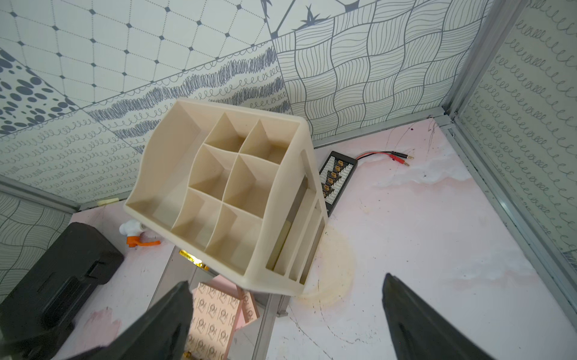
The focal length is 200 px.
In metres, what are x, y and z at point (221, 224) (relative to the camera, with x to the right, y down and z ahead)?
(-0.067, 0.048, 0.213)

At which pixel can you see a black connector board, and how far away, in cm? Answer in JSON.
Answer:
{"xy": [337, 177], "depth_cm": 46.9}

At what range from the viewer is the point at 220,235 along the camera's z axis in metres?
0.21

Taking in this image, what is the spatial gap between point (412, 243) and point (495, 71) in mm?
361

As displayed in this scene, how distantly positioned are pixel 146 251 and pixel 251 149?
0.48m

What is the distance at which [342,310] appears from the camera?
35.8 centimetres

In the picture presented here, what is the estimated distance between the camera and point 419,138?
0.48 meters

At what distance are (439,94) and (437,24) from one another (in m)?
0.18

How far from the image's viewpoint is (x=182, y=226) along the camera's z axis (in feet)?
0.77

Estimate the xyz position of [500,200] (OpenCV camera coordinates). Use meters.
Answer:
(0.419, 0.045, 0.393)

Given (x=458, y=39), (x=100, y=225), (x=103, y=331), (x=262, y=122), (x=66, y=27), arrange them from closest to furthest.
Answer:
(x=262, y=122), (x=66, y=27), (x=458, y=39), (x=103, y=331), (x=100, y=225)

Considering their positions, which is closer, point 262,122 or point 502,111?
point 262,122

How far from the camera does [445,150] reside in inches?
17.60

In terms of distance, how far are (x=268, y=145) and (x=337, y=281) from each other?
0.28m

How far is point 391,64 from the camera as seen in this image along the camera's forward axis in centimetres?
41.7

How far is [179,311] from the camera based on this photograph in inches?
3.30

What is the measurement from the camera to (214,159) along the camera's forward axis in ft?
0.82

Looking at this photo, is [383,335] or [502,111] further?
[502,111]
